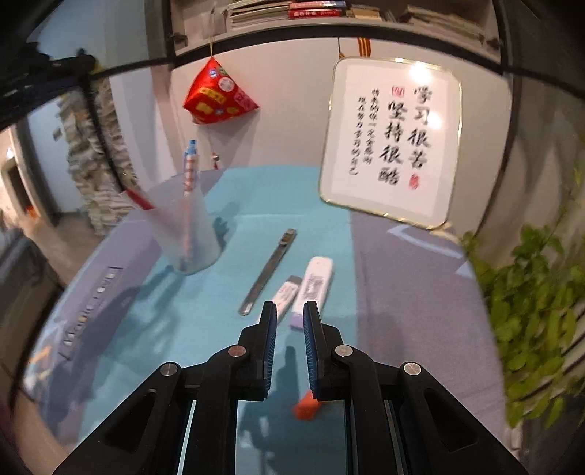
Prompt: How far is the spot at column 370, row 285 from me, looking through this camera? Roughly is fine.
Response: 0.22 metres

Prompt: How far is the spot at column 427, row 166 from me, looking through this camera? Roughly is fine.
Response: 0.25 metres

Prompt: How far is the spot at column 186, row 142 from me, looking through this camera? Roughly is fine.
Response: 0.66 metres

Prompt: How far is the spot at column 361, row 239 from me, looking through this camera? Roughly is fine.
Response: 0.27 metres

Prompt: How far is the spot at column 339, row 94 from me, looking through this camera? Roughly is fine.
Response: 0.27 metres

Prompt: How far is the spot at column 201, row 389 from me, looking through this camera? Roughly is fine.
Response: 0.06 metres

